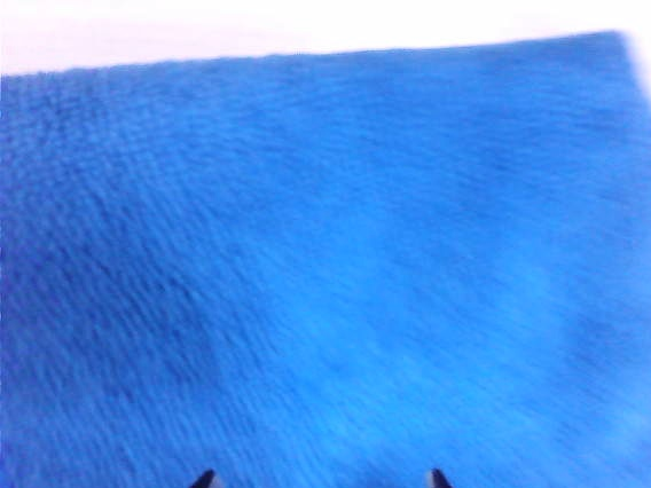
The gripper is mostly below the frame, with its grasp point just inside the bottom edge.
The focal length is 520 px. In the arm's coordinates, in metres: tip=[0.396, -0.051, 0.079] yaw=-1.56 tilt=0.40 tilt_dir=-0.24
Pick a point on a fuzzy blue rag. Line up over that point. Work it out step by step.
Fuzzy blue rag: pixel (322, 280)
Where the gripper would land: (325, 410)
Offset right in the picture ≈ -0.001 m
Offset up in the picture ≈ 0.032 m
Picture right, in the arm's axes = (cos(yaw), sin(yaw)) = (cos(-1.56), sin(-1.56)) = (0.011, -1.000)
Picture up, in the arm's axes = (-sin(yaw), cos(yaw)) = (1.000, 0.011)
Move = offset right × picture right + offset up × picture up = -0.001 × (0.011, -1.000) + 0.032 × (1.000, 0.011) = (0.032, 0.001) m
Goal = tip + move = (0.396, -0.051) + (0.032, 0.001) = (0.428, -0.050) m
Length of the move = √(0.032² + 0.001²) = 0.032 m
Already lined up (within 0.02 m)? 0.032 ≥ 0.02, so no
